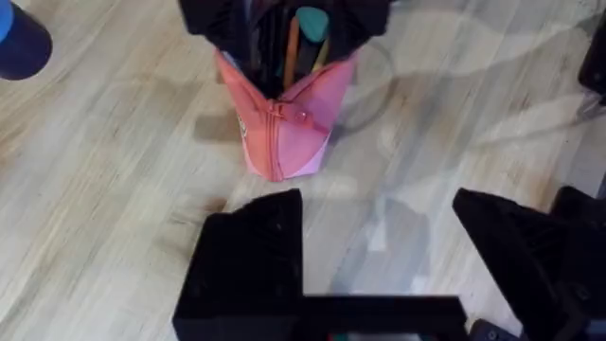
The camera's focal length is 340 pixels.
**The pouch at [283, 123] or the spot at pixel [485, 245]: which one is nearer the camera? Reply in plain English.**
In this photo, of the pouch at [283, 123] and the spot at pixel [485, 245], the one closer to the camera is the spot at pixel [485, 245].

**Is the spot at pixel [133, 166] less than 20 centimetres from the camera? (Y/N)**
N

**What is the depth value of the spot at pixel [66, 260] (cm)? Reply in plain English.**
By my estimate, the spot at pixel [66, 260] is 35.7 centimetres from the camera.

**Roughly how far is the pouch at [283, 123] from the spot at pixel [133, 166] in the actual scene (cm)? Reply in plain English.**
The segment joining the pouch at [283, 123] and the spot at pixel [133, 166] has a length of 18.9 centimetres.

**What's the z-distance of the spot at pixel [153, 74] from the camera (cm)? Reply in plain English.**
The spot at pixel [153, 74] appears at a camera distance of 39.3 centimetres.

